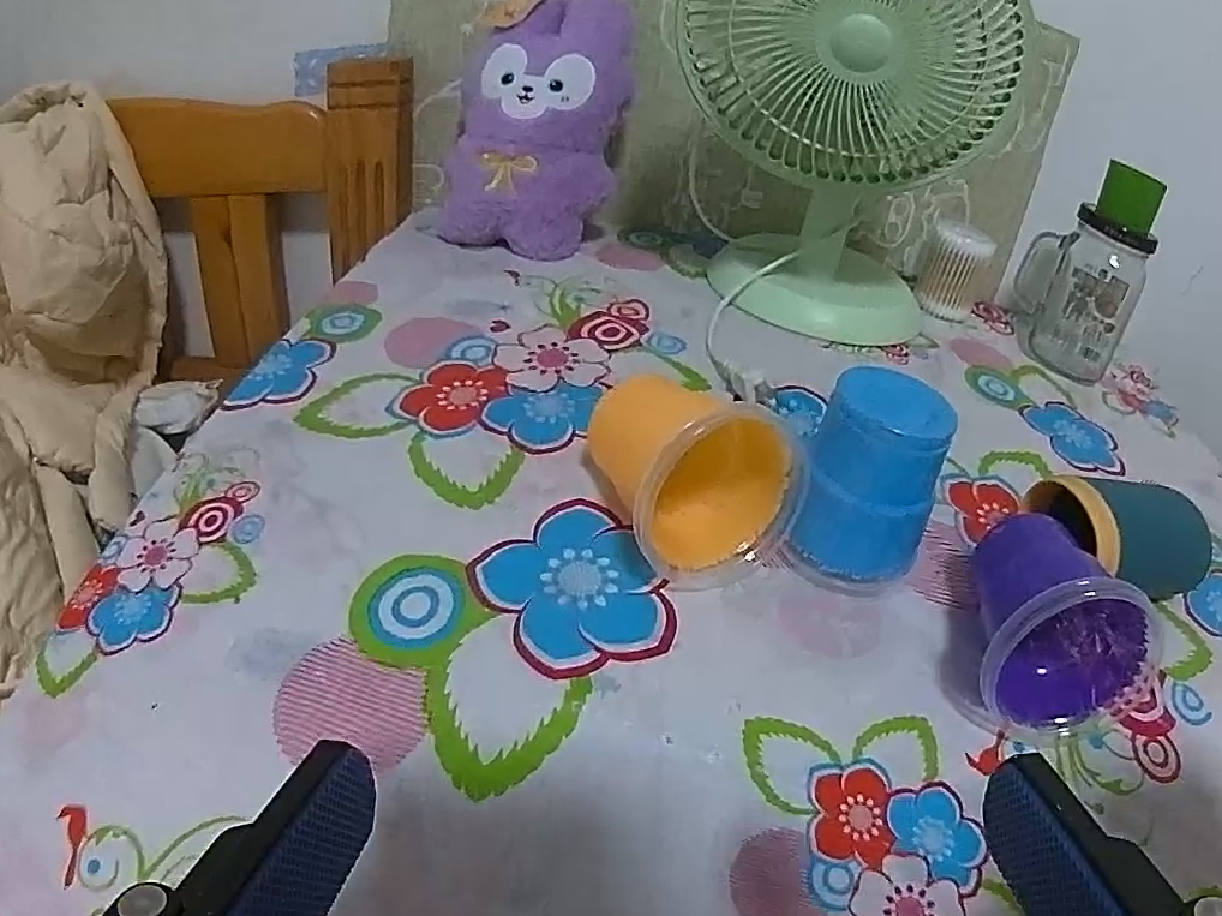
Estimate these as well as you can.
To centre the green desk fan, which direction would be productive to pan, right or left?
Right

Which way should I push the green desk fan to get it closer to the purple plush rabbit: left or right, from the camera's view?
Left

